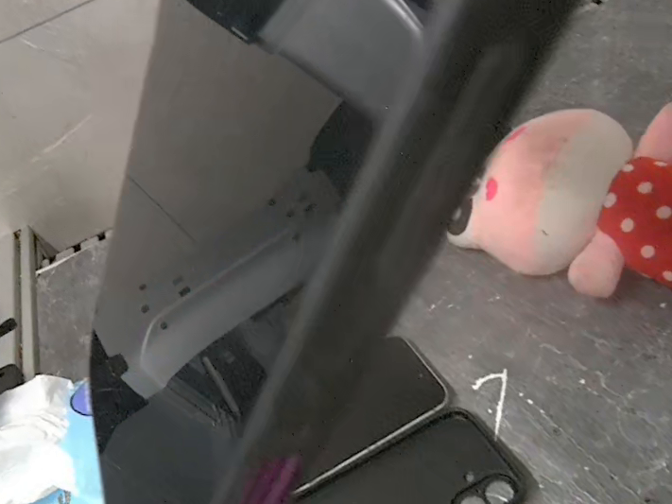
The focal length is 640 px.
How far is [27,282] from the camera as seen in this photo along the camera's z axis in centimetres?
61.2

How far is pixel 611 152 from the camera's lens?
1.482ft

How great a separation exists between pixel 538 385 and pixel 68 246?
546mm

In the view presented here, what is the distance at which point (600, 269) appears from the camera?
0.43 metres

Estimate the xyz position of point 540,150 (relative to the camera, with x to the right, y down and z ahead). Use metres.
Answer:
(0.132, -0.059, 0.453)

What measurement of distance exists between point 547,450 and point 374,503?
108 millimetres

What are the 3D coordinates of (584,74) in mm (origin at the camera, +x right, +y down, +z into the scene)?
(231, -152, 662)

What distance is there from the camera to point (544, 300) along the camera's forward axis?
0.47 metres

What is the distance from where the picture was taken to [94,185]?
0.70 metres

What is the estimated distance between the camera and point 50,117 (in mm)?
652

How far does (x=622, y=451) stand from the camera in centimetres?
37.5

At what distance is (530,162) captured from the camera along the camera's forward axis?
45.2 centimetres

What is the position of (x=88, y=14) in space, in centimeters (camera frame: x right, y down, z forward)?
(-24.3, -20.9, 62.2)

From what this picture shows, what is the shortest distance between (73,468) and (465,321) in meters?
0.28

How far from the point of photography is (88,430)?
37.5 cm
